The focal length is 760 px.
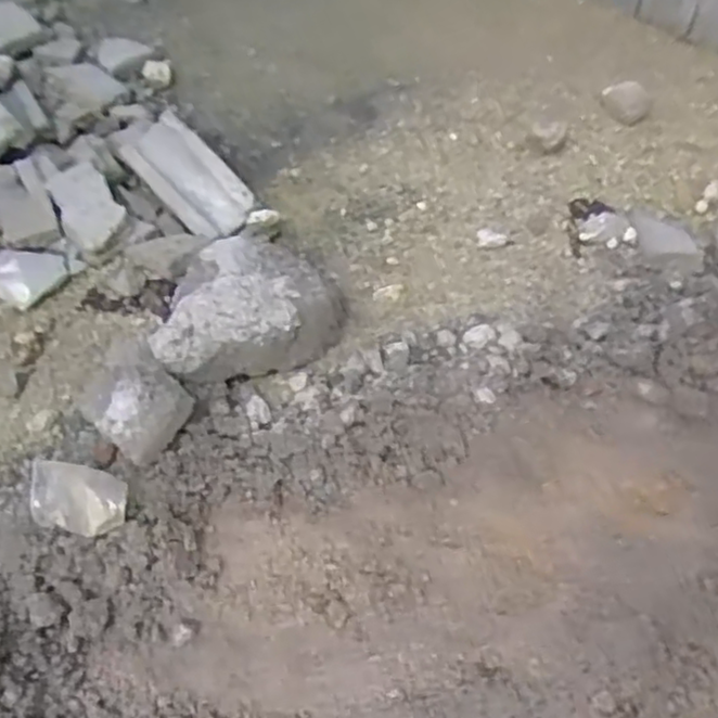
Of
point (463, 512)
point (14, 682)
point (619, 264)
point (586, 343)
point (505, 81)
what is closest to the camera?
point (14, 682)

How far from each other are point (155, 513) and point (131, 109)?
0.708 meters

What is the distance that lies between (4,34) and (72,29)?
0.391 feet

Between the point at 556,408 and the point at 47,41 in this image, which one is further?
the point at 47,41

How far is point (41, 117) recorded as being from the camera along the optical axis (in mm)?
1137

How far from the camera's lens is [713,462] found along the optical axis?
84.5 centimetres

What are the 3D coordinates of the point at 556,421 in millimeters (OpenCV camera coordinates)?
(223, 70, 860)

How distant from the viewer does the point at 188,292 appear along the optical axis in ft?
2.909

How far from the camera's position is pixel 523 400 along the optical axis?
33.96 inches

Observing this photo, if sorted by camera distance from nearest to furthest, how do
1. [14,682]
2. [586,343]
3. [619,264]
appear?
[14,682] → [586,343] → [619,264]

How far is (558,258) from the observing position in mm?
1017

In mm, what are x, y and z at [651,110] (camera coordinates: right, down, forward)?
(467, -398, 1220)

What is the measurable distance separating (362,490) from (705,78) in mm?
974

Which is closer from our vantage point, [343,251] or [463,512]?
[463,512]

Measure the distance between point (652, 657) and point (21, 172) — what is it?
98.7 centimetres

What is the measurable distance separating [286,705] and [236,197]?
66.4cm

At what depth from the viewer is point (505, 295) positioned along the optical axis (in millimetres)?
977

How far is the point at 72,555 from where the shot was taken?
0.760 meters

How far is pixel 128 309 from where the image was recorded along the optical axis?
96.8 cm

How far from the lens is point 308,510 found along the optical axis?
0.820m

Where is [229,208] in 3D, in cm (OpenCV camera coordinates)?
(-18.1, -21.0, 106.5)

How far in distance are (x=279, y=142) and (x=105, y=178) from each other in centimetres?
27.5

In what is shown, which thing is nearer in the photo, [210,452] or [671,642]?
[671,642]
